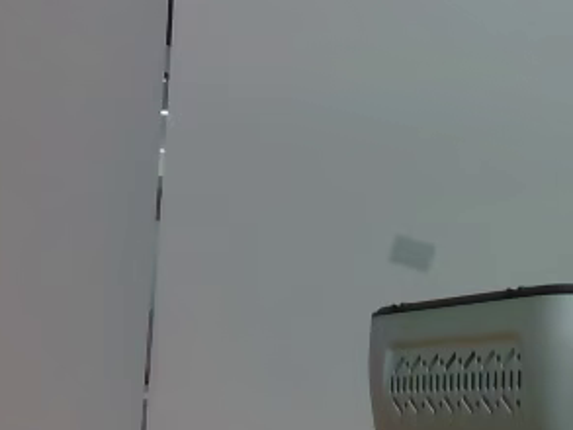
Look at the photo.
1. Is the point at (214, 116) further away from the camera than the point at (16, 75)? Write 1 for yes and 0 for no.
1
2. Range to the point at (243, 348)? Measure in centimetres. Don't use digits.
Eighty-six centimetres.
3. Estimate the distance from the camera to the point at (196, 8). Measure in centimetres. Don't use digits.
Eighty-nine centimetres.
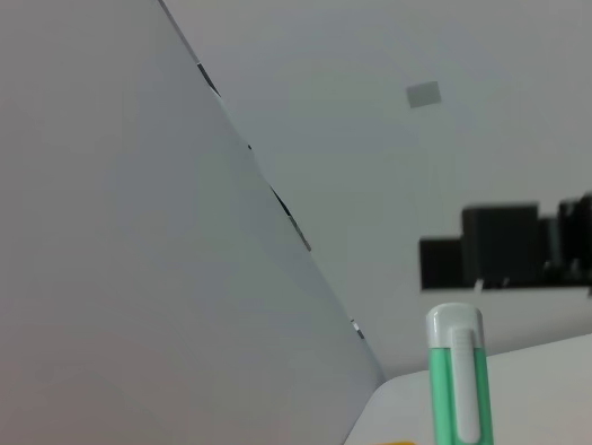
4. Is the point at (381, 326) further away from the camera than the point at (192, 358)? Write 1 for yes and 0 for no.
1
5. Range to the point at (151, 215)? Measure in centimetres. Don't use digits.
Sixty centimetres.
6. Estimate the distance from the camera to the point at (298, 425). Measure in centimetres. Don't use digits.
Sixty-five centimetres.
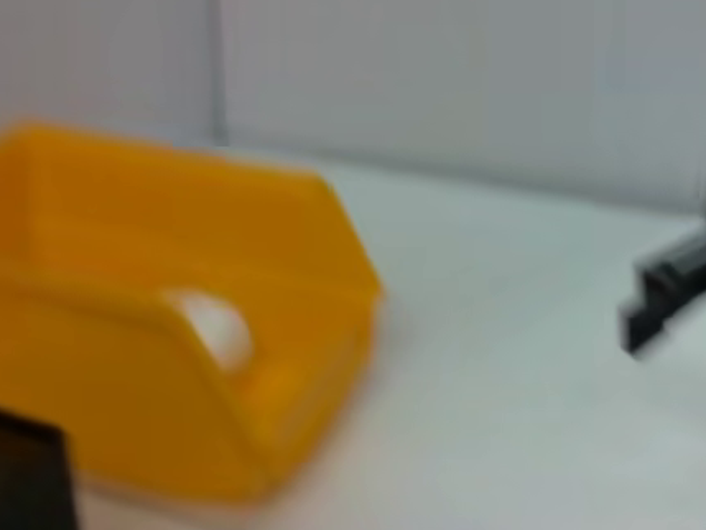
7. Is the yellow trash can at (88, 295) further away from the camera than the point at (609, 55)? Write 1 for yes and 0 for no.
0
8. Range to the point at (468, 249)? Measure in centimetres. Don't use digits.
Sixty-nine centimetres.
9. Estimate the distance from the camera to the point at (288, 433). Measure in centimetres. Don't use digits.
Forty-three centimetres.
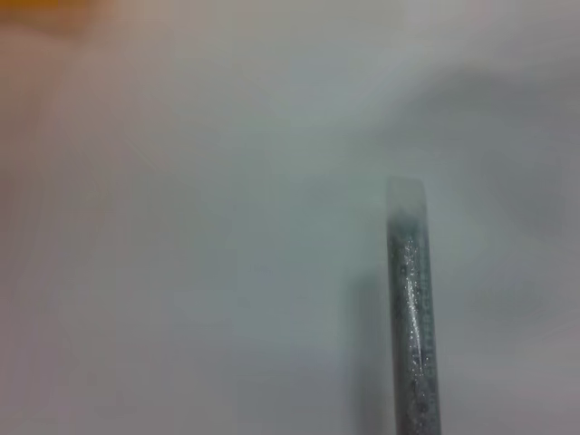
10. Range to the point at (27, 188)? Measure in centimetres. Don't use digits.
Twenty-four centimetres.
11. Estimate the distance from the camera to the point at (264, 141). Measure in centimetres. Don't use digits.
Twenty-five centimetres.
